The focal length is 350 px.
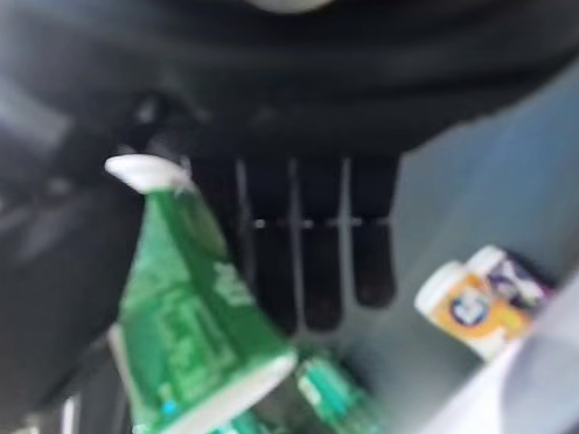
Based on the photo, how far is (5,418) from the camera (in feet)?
0.23

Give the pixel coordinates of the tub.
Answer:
(193,308)

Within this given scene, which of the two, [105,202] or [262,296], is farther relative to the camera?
[262,296]

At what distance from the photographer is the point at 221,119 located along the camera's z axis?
71 mm

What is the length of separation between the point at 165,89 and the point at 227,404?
75 mm

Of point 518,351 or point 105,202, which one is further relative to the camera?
point 518,351

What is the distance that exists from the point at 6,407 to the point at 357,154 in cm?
8.6

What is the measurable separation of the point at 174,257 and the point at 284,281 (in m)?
0.04

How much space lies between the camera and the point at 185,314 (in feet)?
0.29

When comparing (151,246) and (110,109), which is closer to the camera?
(110,109)

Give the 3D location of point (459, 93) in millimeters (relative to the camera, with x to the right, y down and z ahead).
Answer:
(30, -22, 60)

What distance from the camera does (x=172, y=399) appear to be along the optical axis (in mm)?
84

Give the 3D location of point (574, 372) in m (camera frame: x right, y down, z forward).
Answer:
(0.073, 0.040, 0.084)

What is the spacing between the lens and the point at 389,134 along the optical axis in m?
0.07

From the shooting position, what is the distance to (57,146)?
2.50 inches

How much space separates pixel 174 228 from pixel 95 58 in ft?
0.19

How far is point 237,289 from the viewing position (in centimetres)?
9.5

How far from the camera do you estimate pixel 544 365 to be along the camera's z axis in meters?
0.09
